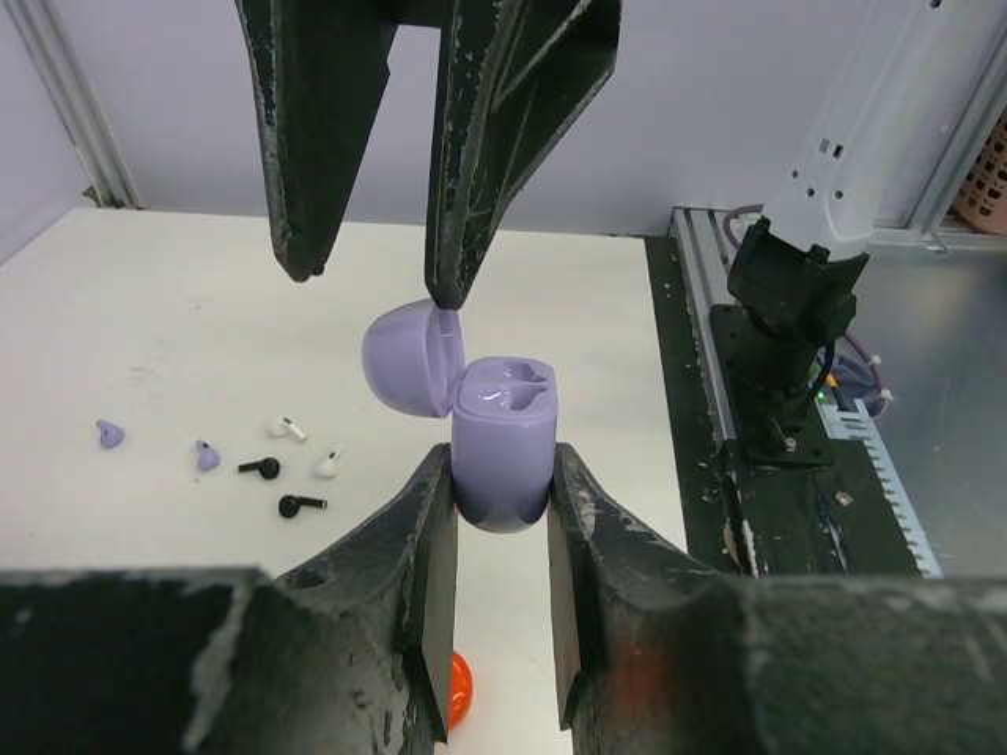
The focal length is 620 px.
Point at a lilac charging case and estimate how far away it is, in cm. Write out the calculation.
Position in the image: (501, 400)
Edges: (409, 306), (547, 497)
Apparent span = √((547 - 409)² + (497 - 306)²) = 236 px
Actual span ≈ 4.6 cm
Distance from the camera = focal length · actual span / apparent span = 620 · 4.6 / 236 = 12.1 cm
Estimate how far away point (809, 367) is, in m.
0.51
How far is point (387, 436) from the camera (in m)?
0.49
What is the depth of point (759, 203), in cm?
76.5
